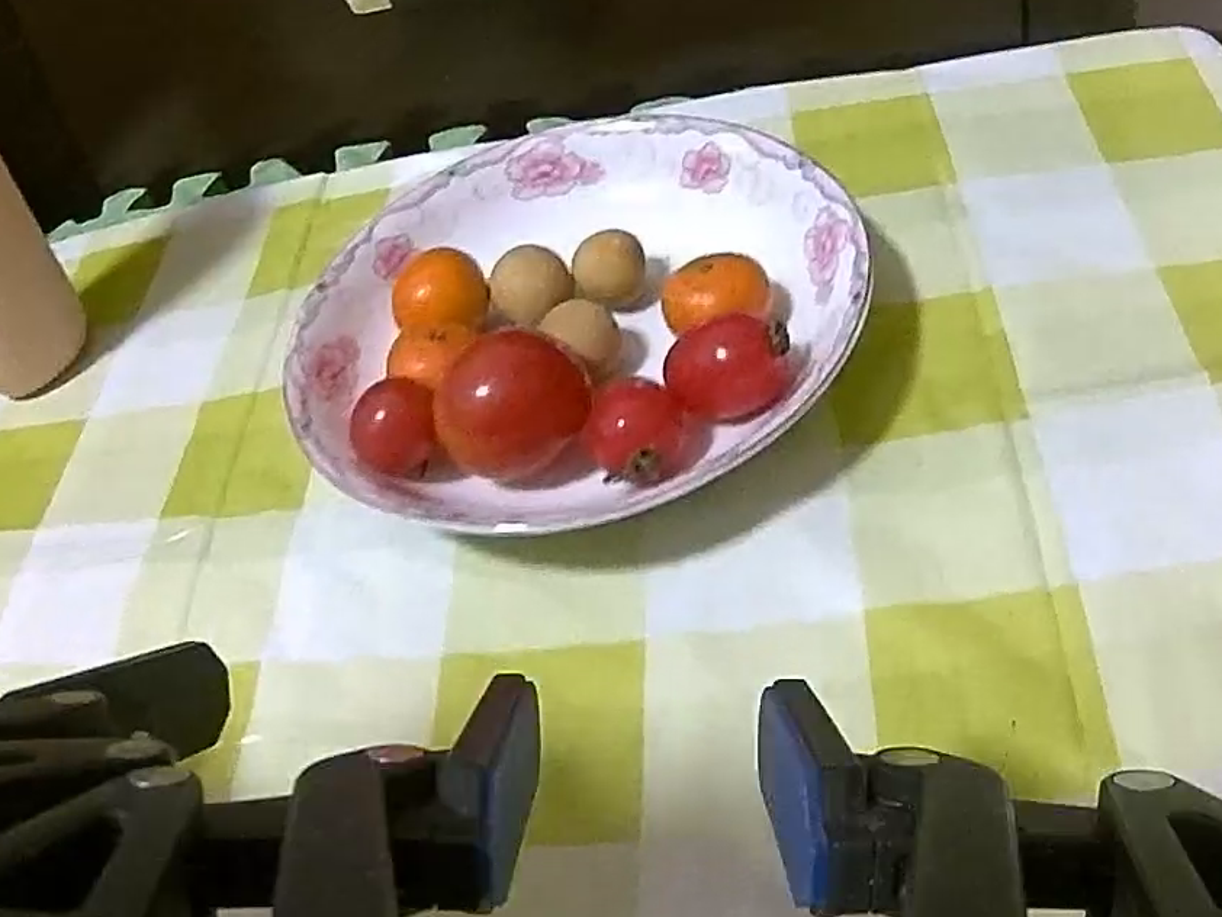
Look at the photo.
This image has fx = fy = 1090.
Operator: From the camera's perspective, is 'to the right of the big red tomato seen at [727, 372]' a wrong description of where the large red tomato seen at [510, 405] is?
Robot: Yes.
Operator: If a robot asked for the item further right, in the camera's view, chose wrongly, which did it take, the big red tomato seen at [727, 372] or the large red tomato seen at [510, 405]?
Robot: The large red tomato.
